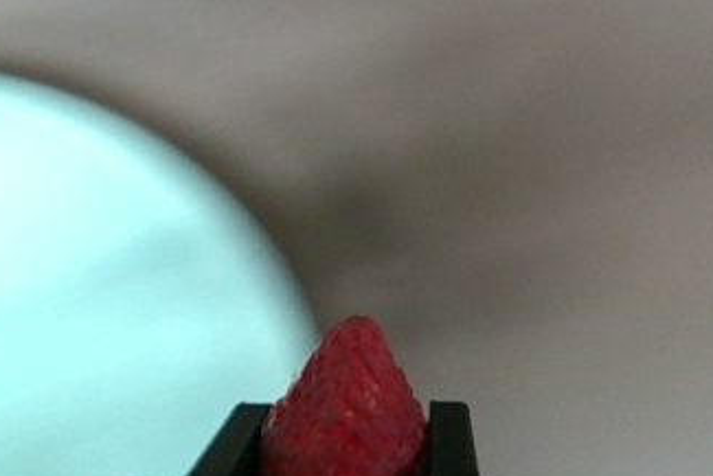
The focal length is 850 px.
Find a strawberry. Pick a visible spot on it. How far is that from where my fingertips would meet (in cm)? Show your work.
Where the fingertips would meet: pixel (344, 451), depth ≈ 16.4 cm
Strawberry: pixel (343, 448), depth ≈ 13.7 cm
Ahead = object depth − fingertip depth = 13.7 − 16.4 = -2.7 cm
Right of the fingertips ≈ 0.2 cm
Down from the fingertips ≈ -1.1 cm
Total distance = √(ahead² + right² + down²) = √((-2.7)² + 0.2² + (-1.1)²) = 2.9 cm
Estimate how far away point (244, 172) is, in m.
0.241
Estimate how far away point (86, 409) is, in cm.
25.7
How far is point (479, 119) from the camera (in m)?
0.239
